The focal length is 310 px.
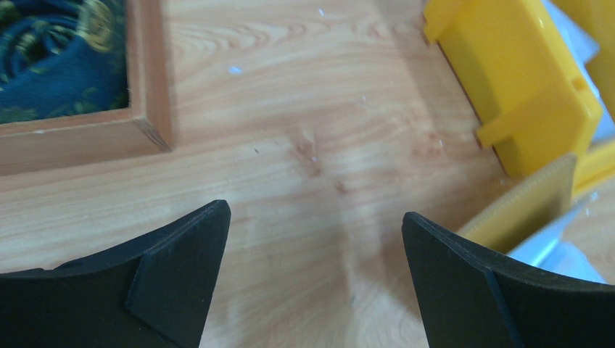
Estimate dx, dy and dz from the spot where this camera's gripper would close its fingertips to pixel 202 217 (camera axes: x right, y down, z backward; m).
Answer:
(-0.044, -0.002, 0.023)

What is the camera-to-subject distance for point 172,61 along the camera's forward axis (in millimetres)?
215

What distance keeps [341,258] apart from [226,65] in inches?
6.01

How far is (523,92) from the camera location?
0.594 ft

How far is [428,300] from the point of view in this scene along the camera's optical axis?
0.372ft

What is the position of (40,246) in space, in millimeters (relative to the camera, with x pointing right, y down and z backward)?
(-155, 40, -176)

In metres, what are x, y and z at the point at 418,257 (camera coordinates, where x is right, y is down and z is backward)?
(0.042, 0.032, -0.125)

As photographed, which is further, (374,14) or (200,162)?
(374,14)

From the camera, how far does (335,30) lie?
0.778ft

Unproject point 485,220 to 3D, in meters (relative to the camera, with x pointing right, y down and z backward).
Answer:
(0.080, 0.020, -0.144)

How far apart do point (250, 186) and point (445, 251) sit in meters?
0.130

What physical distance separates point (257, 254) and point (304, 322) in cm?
4.8

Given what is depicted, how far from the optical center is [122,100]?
16.2 centimetres

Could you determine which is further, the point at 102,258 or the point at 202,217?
the point at 202,217

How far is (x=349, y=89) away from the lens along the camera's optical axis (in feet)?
0.736

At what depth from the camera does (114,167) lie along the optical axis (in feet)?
0.630

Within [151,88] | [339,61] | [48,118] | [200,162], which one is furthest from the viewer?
[339,61]

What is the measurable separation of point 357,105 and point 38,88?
175mm

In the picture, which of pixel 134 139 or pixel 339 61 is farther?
pixel 339 61

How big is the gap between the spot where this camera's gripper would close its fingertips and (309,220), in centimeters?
4.8

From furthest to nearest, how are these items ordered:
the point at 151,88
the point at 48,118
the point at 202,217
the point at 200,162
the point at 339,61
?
the point at 339,61 > the point at 200,162 > the point at 151,88 > the point at 48,118 > the point at 202,217

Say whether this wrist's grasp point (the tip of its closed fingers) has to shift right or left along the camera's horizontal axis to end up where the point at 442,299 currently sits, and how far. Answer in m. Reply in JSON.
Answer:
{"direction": "right", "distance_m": 0.043}

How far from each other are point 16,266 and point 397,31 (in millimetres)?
292

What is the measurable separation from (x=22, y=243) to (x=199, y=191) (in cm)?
10.0

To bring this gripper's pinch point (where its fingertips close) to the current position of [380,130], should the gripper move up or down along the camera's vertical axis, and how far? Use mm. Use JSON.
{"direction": "up", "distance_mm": 51}

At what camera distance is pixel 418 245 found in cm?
12.5

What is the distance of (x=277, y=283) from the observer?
0.605 feet
